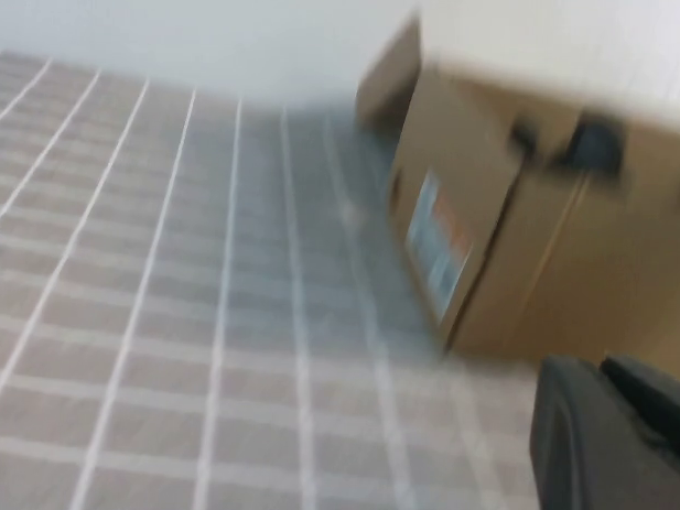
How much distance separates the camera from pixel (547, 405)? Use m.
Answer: 0.102m from the camera.
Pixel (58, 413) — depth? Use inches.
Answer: The camera is 12.1in from pixel (58, 413).
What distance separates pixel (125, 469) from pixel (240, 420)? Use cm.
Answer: roughly 6.3cm
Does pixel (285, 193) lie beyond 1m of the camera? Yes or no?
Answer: no
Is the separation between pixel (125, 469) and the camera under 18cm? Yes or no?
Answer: no
